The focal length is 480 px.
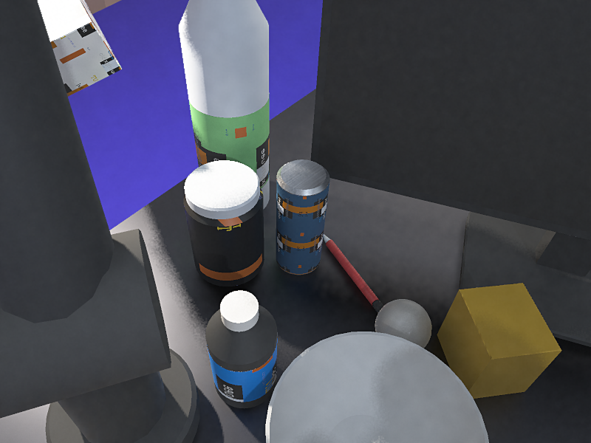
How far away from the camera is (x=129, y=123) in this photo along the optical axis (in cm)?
217.1

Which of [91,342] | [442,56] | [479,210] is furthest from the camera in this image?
[479,210]

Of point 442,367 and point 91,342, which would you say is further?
point 442,367

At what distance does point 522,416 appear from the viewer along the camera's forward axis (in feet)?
1.486

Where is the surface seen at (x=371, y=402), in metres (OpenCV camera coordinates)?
(0.072, 0.169, 0.450)

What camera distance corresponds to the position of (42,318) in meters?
0.265

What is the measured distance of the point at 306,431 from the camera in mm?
424

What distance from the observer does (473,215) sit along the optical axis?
62.1cm

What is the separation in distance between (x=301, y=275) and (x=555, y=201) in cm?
27.8

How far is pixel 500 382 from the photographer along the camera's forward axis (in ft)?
1.448

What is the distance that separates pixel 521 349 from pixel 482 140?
197 millimetres

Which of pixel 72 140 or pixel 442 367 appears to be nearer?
pixel 72 140

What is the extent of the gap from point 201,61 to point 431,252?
1.129 feet

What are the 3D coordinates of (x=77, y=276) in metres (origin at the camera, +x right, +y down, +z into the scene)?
(-0.119, 0.030, 0.263)

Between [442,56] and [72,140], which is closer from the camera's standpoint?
[72,140]

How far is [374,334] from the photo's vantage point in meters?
0.434

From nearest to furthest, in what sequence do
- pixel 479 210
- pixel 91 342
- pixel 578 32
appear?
1. pixel 91 342
2. pixel 578 32
3. pixel 479 210

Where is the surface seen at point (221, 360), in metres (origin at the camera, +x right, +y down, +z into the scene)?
(-0.060, 0.112, 0.388)

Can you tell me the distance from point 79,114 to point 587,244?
2190 mm

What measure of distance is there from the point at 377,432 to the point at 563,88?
0.342 meters

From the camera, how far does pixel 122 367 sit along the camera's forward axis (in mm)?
287

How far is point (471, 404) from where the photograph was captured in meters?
0.394

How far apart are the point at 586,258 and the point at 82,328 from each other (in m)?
0.521
